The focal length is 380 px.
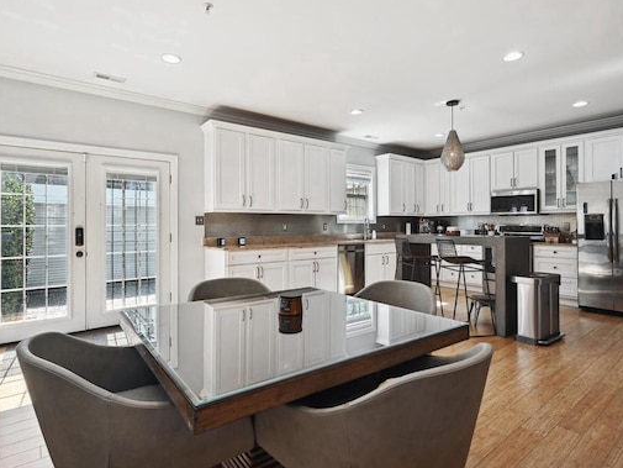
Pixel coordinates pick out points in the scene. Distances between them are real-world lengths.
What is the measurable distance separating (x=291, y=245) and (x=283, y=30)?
8.55 feet

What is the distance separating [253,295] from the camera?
2309mm

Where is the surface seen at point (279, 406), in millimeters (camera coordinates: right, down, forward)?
(-98, 528, 1143)

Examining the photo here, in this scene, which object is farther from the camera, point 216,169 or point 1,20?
point 216,169

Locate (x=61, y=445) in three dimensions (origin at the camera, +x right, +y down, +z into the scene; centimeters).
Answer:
(-71, 60, 107)

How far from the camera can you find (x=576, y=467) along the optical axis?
5.92ft

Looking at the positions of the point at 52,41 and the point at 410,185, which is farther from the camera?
the point at 410,185

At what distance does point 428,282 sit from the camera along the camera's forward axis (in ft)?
17.2

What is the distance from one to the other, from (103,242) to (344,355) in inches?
145

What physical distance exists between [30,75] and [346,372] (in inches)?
166

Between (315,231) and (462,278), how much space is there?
279cm

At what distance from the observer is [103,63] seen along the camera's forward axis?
11.3ft

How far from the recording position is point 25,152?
12.0 feet

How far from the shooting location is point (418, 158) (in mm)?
7473

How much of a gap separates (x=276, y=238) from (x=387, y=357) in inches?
163

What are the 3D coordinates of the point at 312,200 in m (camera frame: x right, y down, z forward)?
(0.02, -0.48, 5.48)

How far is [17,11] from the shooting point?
104 inches

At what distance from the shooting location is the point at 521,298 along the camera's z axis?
374cm

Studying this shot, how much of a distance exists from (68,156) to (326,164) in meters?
3.24

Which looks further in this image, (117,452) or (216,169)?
(216,169)

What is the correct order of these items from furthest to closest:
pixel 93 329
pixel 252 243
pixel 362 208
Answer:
pixel 362 208 → pixel 252 243 → pixel 93 329

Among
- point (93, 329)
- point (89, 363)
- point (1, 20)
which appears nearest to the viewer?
point (89, 363)

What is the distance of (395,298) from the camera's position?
2.34m
